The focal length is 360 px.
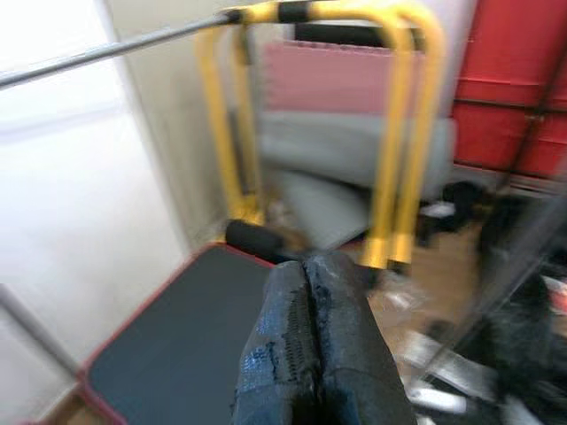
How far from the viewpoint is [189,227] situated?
45.83 inches

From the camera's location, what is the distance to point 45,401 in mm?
767

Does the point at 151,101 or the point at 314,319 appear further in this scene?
the point at 151,101

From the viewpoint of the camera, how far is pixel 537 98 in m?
0.944

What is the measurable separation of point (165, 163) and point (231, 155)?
0.758ft

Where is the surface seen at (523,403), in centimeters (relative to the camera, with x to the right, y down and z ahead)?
(46.9, 38.3, 72.0)

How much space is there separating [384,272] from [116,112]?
81.0 centimetres

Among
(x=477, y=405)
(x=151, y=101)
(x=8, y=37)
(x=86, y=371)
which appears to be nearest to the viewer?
(x=86, y=371)

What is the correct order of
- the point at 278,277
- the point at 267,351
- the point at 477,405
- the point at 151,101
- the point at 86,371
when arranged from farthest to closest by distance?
the point at 151,101 > the point at 477,405 > the point at 86,371 > the point at 278,277 > the point at 267,351

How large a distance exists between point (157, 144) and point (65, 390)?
23.86 inches

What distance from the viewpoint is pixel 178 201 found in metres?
1.014

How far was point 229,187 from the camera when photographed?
1.151 metres

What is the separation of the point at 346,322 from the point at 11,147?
28.46 inches

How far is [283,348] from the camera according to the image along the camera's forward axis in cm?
6.4

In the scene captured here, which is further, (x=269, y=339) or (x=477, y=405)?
(x=477, y=405)

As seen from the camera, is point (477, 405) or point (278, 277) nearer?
point (278, 277)

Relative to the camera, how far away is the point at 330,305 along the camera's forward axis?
0.072m

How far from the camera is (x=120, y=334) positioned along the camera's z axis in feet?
1.633

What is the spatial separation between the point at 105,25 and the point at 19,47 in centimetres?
17.8

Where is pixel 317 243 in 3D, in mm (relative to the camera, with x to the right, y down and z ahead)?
(86, 95, 1062)

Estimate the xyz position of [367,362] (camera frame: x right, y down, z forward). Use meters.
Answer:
(0.013, 0.026, 0.061)

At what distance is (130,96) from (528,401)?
40.50 inches

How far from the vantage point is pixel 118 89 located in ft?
2.517
